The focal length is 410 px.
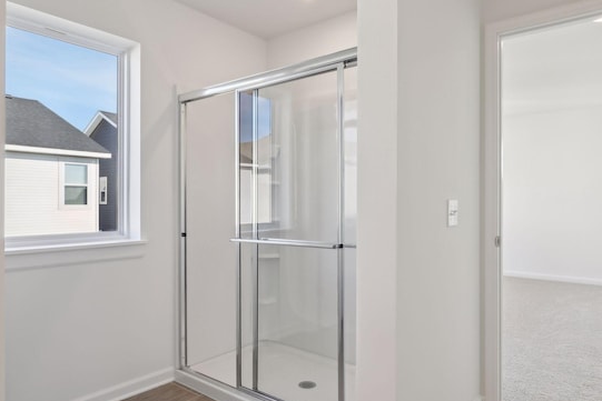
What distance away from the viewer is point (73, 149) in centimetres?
235

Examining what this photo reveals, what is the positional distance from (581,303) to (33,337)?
5.33 metres

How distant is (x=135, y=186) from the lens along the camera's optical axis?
8.28 ft

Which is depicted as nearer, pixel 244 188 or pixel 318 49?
pixel 244 188

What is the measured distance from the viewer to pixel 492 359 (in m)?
2.21

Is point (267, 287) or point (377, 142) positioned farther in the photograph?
point (267, 287)

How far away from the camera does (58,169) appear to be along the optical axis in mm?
2284

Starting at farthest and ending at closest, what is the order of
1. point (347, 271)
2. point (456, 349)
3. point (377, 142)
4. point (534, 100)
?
point (534, 100), point (347, 271), point (456, 349), point (377, 142)

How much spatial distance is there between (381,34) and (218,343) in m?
2.37

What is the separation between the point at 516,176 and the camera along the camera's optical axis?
633cm

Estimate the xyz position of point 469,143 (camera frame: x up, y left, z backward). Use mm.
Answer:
(290, -862, -2095)

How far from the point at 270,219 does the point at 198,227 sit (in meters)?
0.65

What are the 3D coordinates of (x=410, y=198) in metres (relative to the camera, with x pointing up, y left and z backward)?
(0.01, -0.41, -1.51)

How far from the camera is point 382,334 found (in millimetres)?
1466

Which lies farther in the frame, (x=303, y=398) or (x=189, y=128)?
(x=189, y=128)

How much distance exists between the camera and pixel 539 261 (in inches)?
243

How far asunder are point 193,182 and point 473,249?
1814 millimetres

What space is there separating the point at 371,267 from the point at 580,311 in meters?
4.08

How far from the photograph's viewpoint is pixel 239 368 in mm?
2403

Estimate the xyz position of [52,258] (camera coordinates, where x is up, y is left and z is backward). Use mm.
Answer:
(-304, 1303, -2124)

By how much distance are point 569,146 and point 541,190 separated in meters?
0.72

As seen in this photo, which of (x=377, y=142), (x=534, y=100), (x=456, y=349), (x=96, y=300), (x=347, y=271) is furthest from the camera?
(x=534, y=100)

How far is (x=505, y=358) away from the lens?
299cm
